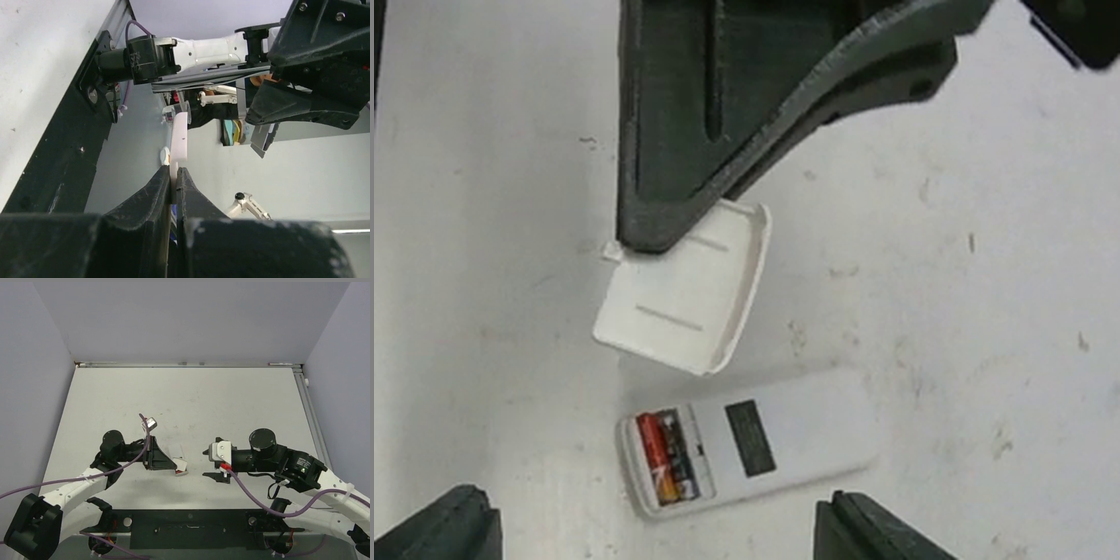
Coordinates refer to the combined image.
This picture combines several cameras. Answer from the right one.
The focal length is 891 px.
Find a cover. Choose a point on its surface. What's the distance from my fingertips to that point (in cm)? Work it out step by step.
Where the fingertips would meet: pixel (655, 512), depth ~ 14.9 cm
Cover: pixel (681, 303), depth ~ 22.3 cm
Forward = object depth - fingertip depth = 22.3 - 14.9 = 7.4 cm
Right of the fingertips ~ 0.5 cm
Down from the fingertips ~ -4.3 cm
Straight-line distance = sqrt(forward**2 + right**2 + down**2) = sqrt(7.4**2 + 0.5**2 + (-4.3)**2) = 8.6 cm
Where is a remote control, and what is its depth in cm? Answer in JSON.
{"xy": [778, 436], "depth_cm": 44.2}
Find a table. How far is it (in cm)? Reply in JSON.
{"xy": [1040, 323], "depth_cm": 53.7}
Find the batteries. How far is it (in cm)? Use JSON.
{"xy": [663, 460], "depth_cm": 42.5}
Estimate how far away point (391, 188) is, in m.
0.44
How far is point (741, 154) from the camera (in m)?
0.23
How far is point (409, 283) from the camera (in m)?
0.42
